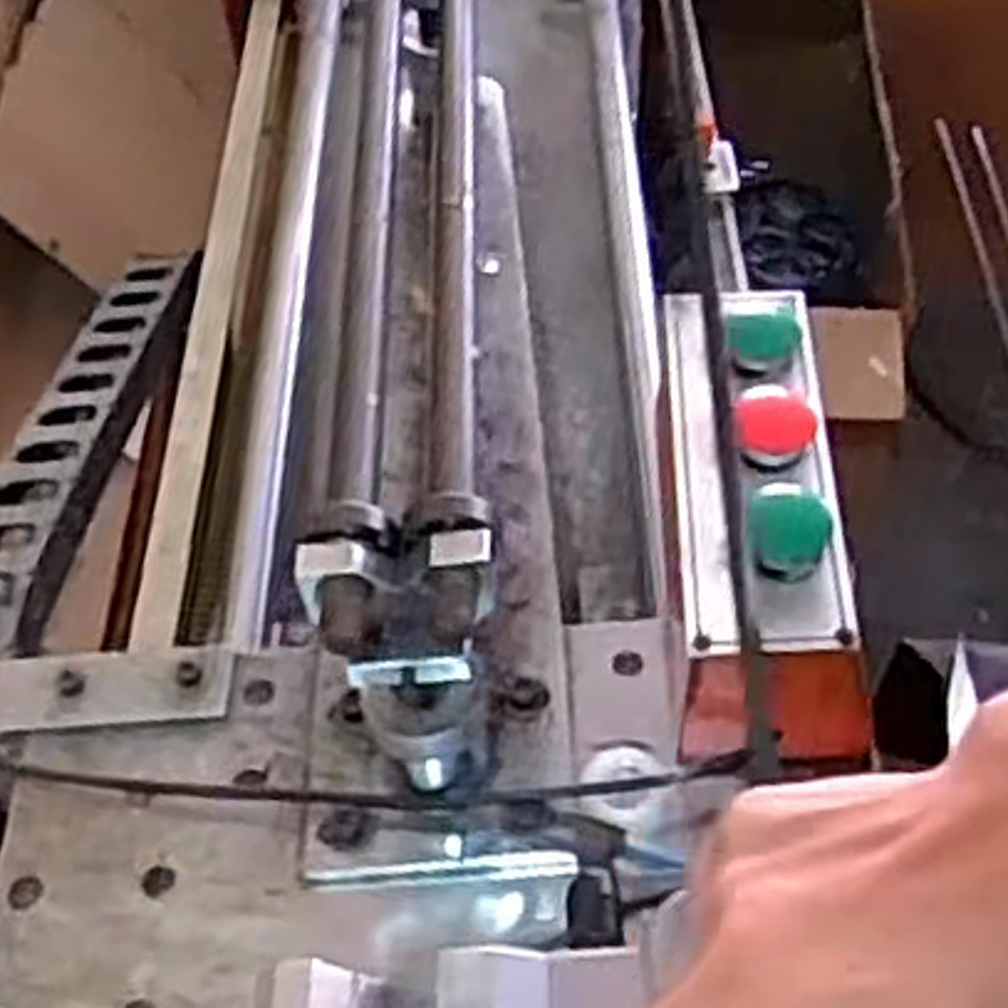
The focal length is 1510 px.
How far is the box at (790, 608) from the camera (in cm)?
70.6
